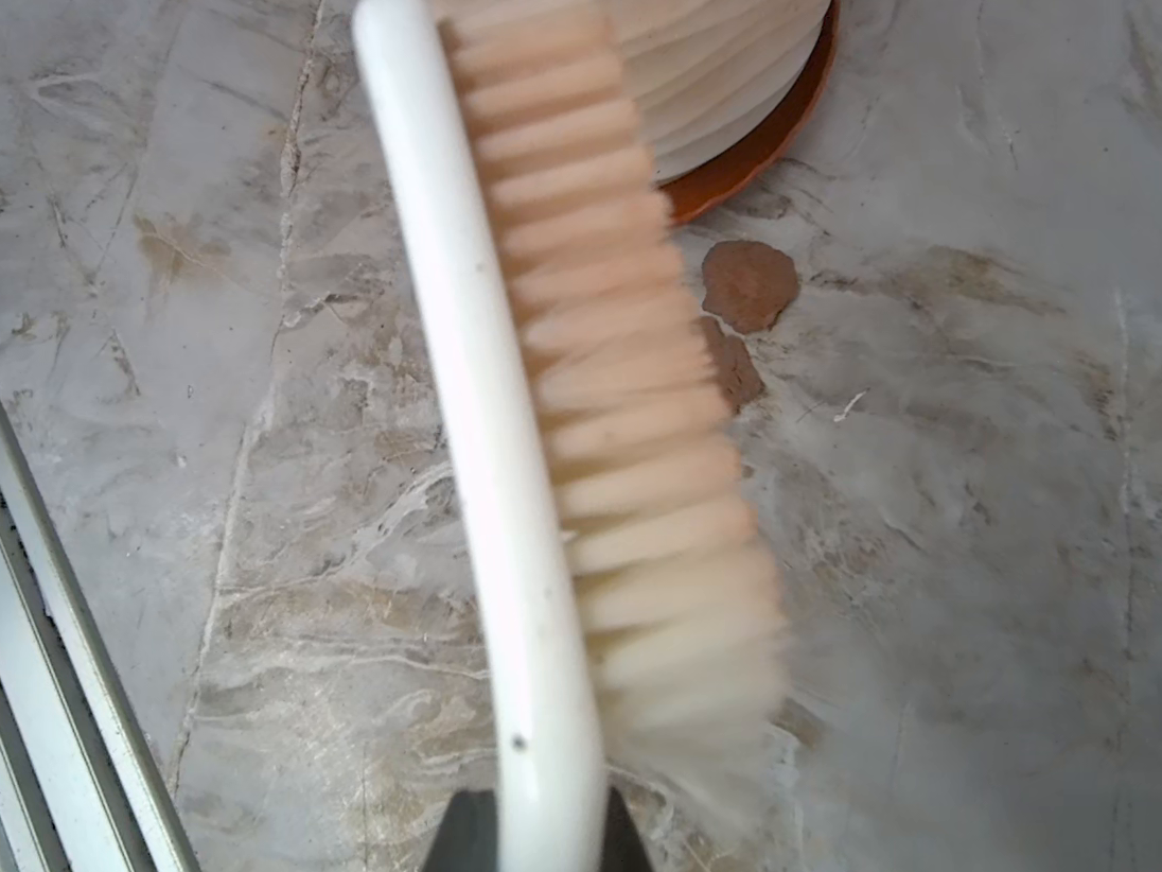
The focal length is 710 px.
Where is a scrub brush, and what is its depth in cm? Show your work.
Position in the image: (629, 580)
Endpoints: (464, 519), (737, 481)
Apparent size = √((737 − 464)² + (519 − 481)²) = 276 px
Actual size ≈ 2.9 cm
Depth = focal length × actual size ÷ apparent size = 710 × 2.9 ÷ 276 = 7.5 cm
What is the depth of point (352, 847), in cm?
27.0
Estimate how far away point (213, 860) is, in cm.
27.4
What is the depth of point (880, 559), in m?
0.274
